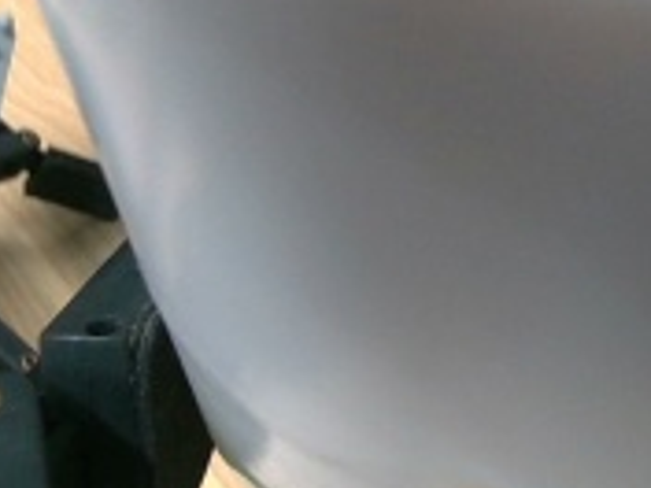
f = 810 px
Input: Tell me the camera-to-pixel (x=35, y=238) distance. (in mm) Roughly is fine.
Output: Approximately 313 mm
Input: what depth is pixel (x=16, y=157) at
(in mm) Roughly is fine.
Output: Approximately 282 mm
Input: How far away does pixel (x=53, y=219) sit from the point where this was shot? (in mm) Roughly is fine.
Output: Approximately 319 mm
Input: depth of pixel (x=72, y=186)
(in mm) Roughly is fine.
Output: Approximately 300 mm
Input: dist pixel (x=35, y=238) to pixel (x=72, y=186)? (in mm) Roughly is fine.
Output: Approximately 28 mm
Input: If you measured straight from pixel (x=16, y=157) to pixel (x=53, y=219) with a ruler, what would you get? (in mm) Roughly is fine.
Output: Approximately 42 mm
